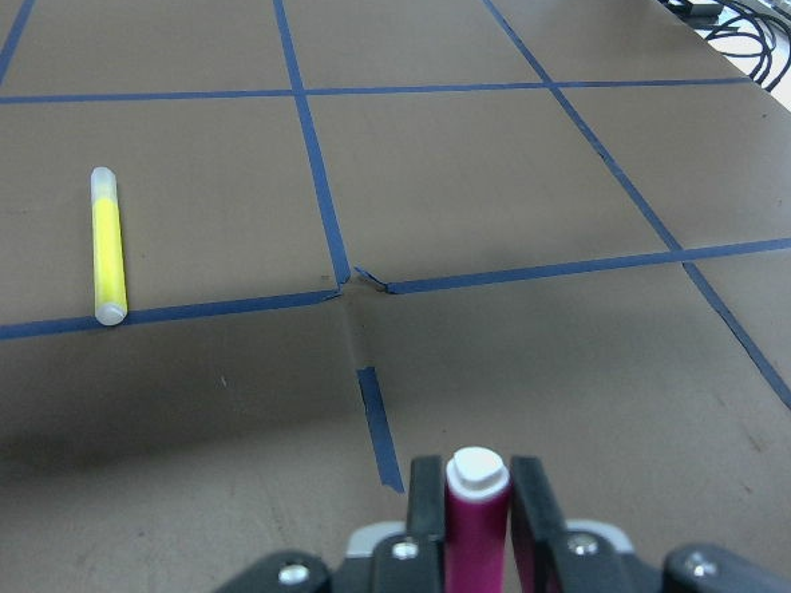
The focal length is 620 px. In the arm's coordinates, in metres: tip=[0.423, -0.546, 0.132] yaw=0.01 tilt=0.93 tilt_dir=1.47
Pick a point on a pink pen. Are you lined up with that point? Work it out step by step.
Pink pen: pixel (477, 475)
Spot straight below the gripper: (478, 500)
Offset right in the picture ≈ -0.005 m
Offset up in the picture ≈ -0.007 m, after correcting for the viewing angle (in raw pixels, the point is above the landing spot)
Picture right, in the arm's axes = (cos(yaw), sin(yaw)) = (cos(0.01), sin(0.01)) = (1.000, 0.010)
Picture up, in the arm's axes = (-sin(yaw), cos(yaw)) = (-0.010, 1.000)
Move = offset right × picture right + offset up × picture up = -0.005 × (1.000, 0.010) + (-0.007) × (-0.010, 1.000) = (-0.005, -0.007) m
Target = tip + move = (0.423, -0.546) + (-0.005, -0.007) = (0.418, -0.553) m
Length of the move = √((-0.005)² + (-0.007)²) = 0.009 m
Lined up (within 0.02 m)? 0.009 < 0.02, so yes
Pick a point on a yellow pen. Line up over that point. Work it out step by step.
Yellow pen: pixel (109, 268)
Spot straight below the gripper: (478, 500)
Offset right in the picture ≈ -0.185 m
Offset up in the picture ≈ 0.192 m
Picture right, in the arm's axes = (cos(yaw), sin(yaw)) = (cos(0.01), sin(0.01)) = (1.000, 0.010)
Picture up, in the arm's axes = (-sin(yaw), cos(yaw)) = (-0.010, 1.000)
Move = offset right × picture right + offset up × picture up = -0.185 × (1.000, 0.010) + 0.192 × (-0.010, 1.000) = (-0.187, 0.190) m
Target = tip + move = (0.423, -0.546) + (-0.187, 0.190) = (0.236, -0.356) m
Length of the move = √((-0.187)² + 0.190²) = 0.267 m
Lined up before moving (within 0.02 m)? 0.267 ≥ 0.02, so no
